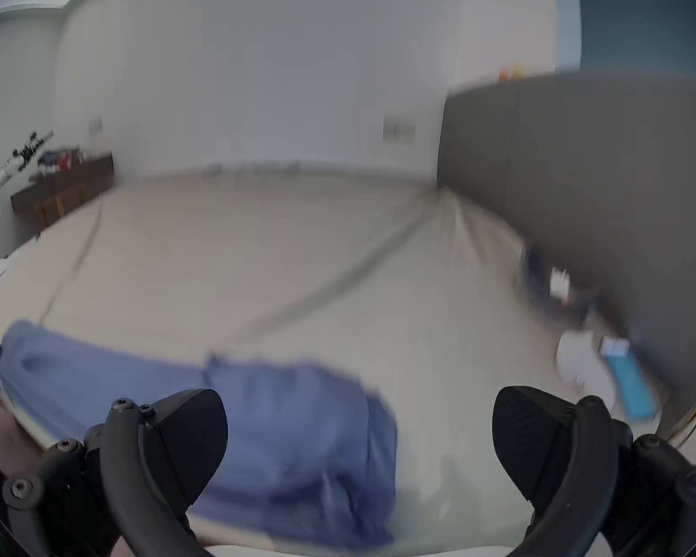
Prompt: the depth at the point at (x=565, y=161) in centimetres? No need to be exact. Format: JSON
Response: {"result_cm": 40}

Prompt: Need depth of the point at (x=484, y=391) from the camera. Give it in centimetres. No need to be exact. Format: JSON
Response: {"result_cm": 27}

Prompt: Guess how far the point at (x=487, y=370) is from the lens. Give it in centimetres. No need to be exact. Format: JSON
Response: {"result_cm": 30}

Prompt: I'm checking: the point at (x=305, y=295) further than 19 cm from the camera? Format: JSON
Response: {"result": true}

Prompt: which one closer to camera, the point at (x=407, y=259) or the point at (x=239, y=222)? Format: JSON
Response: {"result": "point at (x=407, y=259)"}

